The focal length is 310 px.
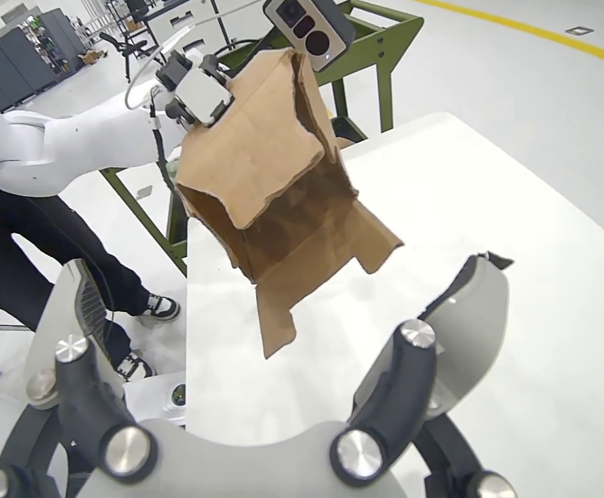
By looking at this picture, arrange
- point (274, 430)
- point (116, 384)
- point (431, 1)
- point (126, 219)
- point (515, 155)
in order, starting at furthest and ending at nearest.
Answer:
point (431, 1), point (126, 219), point (515, 155), point (274, 430), point (116, 384)

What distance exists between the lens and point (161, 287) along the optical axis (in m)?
1.34

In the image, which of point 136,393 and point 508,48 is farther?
point 508,48

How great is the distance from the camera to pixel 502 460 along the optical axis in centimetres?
30.6

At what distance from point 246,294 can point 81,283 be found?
1.394 feet

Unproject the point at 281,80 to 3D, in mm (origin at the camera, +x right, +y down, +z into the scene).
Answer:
(-8, -69, 123)

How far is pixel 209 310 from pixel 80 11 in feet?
22.11

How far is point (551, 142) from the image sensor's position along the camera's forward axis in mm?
1339

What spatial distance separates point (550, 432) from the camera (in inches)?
12.18

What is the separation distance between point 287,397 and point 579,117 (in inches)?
68.96

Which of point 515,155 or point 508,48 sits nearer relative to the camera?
point 515,155

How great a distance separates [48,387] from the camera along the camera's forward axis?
0.07 m

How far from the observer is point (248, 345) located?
0.45 meters

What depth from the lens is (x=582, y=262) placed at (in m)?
0.40

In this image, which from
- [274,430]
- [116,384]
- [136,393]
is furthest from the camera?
[136,393]

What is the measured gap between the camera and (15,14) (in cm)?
385.1

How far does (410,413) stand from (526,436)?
1.122ft

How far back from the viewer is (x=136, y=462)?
5.1cm

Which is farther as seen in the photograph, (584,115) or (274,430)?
(584,115)

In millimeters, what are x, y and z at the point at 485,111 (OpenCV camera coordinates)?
(902, -682, 1579)

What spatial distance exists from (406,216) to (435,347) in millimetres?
462

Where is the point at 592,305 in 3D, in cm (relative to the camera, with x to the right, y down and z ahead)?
(32.6, 6.4, 36.7)

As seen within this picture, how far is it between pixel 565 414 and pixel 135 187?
2233mm
